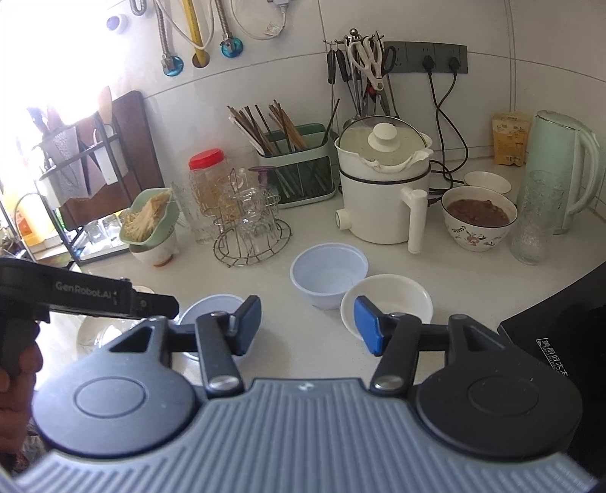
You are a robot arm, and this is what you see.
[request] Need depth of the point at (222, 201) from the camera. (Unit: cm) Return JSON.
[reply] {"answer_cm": 57.3}
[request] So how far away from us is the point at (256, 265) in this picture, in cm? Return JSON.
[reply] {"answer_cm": 52.1}
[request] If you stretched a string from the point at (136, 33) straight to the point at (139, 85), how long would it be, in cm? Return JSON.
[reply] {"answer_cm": 14.7}
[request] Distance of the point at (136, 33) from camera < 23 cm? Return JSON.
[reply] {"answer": false}
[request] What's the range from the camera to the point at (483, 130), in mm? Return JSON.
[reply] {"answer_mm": 718}
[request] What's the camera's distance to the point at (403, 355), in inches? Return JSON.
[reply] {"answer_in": 2.6}
